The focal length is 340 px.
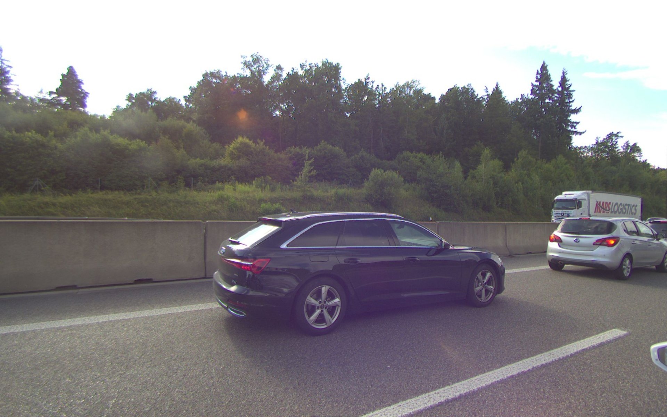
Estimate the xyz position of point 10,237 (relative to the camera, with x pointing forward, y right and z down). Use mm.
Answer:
(5796, -5512, 437)

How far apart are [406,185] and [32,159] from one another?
38.3 meters

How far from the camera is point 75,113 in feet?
162

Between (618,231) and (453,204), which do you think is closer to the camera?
(618,231)

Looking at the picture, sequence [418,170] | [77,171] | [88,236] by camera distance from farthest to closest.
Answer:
[418,170] > [77,171] > [88,236]

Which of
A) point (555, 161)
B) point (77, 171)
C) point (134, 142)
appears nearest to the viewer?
point (77, 171)

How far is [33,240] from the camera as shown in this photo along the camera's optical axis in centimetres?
596

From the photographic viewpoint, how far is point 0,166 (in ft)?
87.7

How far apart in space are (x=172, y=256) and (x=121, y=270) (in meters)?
0.90

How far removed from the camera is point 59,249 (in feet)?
20.0

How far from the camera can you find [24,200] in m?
22.4

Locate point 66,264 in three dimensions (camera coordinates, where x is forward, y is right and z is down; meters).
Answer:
(6.14, -4.83, 0.92)

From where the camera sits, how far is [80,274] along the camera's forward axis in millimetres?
6258

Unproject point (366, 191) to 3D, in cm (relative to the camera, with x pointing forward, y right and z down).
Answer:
(3798, 336, -211)

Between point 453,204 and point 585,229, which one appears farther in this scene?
point 453,204

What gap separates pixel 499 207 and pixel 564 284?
43.7 metres

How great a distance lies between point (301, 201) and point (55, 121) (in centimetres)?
3710

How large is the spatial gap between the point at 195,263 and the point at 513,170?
60.7m

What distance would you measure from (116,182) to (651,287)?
118 ft

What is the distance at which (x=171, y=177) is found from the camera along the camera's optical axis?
118 feet

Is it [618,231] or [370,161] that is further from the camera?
[370,161]

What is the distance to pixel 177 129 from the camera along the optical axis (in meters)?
54.1

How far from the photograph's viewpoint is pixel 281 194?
109 feet
